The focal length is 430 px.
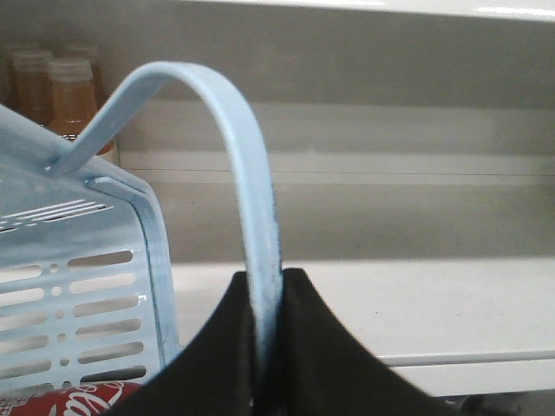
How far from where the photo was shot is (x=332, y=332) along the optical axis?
0.084 metres

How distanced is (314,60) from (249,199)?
529 mm

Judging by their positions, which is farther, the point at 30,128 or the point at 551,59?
the point at 551,59

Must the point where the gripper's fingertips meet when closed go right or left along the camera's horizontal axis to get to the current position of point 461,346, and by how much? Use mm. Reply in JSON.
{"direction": "right", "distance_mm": 178}

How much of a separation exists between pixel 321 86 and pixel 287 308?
0.542 m

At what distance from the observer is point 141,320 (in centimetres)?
30.8

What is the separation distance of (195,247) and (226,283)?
7.2cm

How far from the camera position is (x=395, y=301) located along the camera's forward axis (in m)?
0.440

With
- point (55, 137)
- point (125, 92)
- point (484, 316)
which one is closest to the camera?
point (125, 92)

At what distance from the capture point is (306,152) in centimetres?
64.7

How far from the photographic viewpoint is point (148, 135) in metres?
0.619

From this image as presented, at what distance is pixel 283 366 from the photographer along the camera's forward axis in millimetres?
95

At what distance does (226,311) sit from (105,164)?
0.160 meters

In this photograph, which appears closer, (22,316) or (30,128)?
(30,128)

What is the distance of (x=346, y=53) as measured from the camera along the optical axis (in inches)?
23.08

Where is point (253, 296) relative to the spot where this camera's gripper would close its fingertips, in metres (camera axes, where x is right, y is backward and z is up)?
(-0.003, 0.026, 0.006)

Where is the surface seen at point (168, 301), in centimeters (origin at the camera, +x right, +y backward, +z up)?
(-7.2, -31.2, -8.3)

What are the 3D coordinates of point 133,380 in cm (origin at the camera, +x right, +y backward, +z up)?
(-9.4, -30.1, -13.6)

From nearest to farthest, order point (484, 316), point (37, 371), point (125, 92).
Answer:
point (125, 92) < point (37, 371) < point (484, 316)

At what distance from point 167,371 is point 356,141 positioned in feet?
1.991

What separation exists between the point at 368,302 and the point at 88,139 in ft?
1.152

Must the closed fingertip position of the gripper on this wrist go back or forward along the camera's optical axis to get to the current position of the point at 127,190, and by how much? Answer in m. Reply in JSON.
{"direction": "forward", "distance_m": 0.141}

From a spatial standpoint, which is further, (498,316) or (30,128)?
(498,316)

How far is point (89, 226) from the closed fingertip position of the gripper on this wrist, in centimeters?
19.8

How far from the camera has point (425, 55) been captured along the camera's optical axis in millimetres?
599

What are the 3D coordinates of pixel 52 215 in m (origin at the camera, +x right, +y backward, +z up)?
(-0.130, -0.260, -0.017)

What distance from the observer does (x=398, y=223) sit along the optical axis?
586 millimetres
